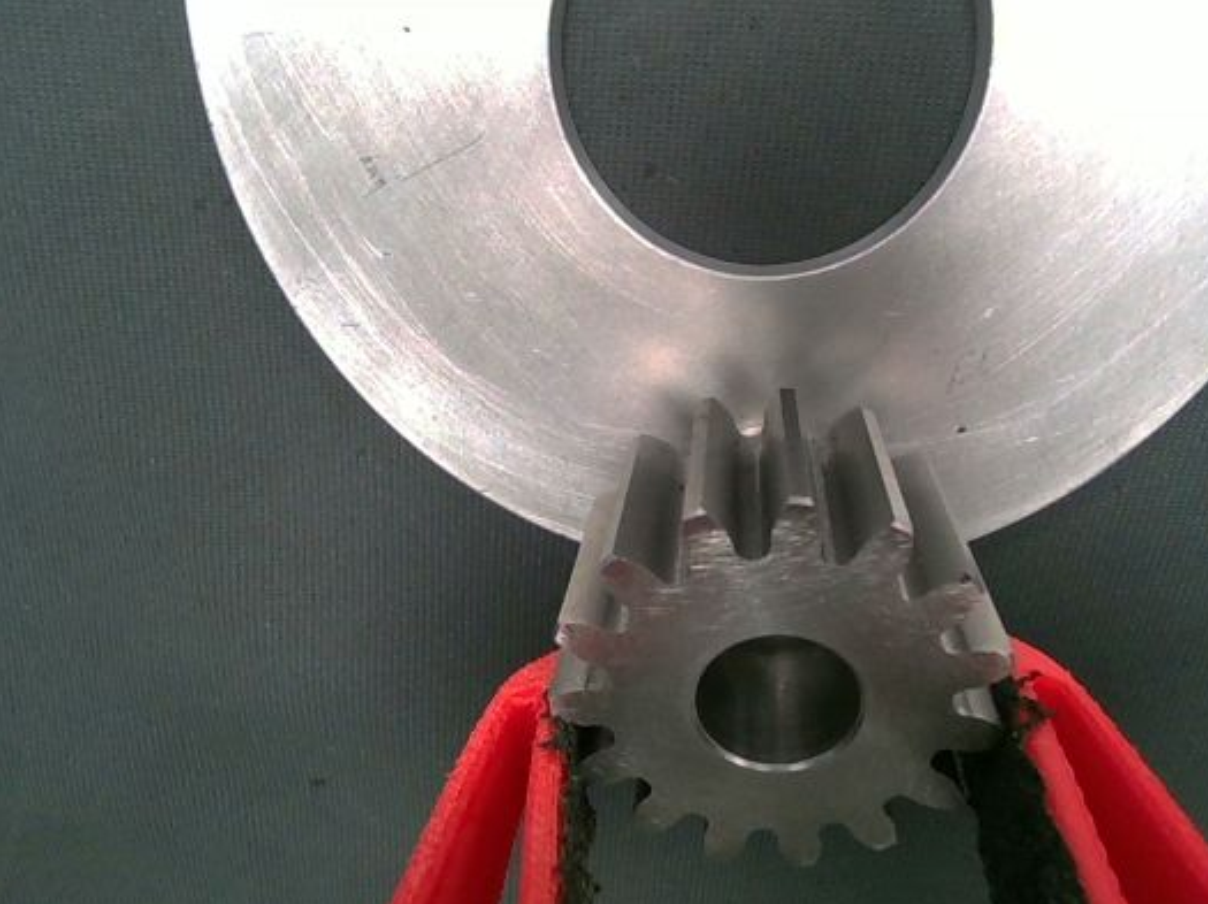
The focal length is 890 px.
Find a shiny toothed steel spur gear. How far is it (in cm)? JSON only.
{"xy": [850, 672], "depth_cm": 8.0}
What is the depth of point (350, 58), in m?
0.098
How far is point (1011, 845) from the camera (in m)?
0.075
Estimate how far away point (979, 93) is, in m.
0.100
